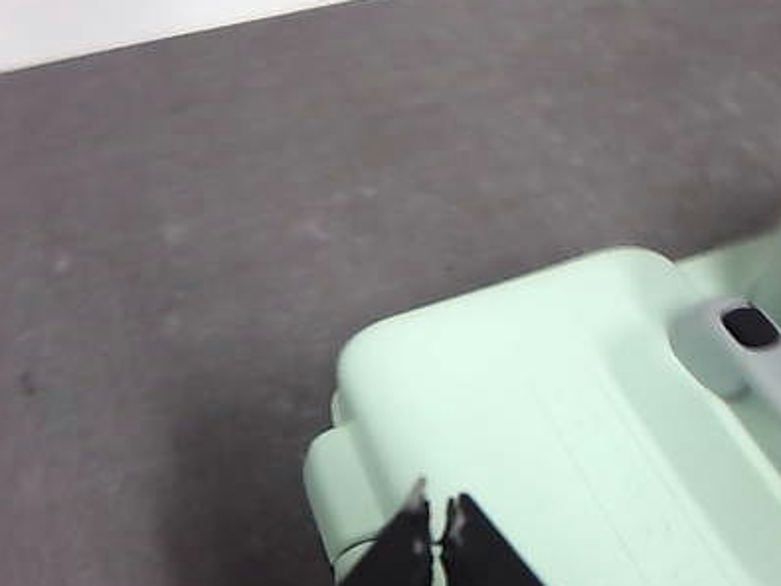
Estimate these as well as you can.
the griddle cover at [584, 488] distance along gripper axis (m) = 0.184
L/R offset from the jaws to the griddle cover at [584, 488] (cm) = 5.2 right
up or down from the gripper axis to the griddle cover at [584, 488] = down
